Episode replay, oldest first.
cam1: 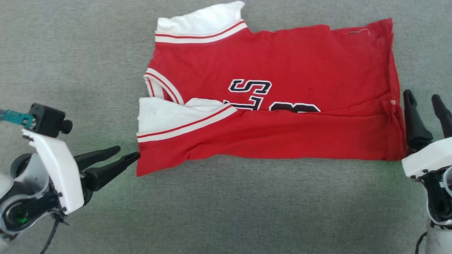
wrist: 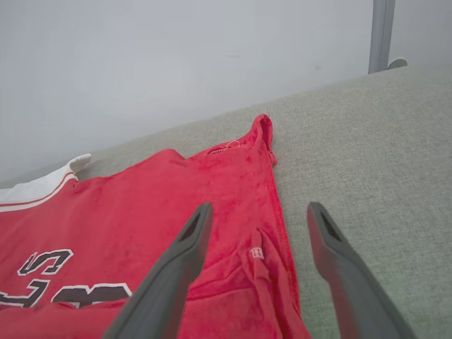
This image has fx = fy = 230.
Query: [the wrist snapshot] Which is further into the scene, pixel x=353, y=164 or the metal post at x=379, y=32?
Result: the metal post at x=379, y=32
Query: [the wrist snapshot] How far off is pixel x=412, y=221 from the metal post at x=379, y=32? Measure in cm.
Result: 41.8 centimetres
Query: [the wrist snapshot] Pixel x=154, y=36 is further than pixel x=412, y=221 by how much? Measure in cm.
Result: 27.4 centimetres
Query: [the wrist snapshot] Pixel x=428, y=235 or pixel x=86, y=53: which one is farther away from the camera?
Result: pixel x=86, y=53
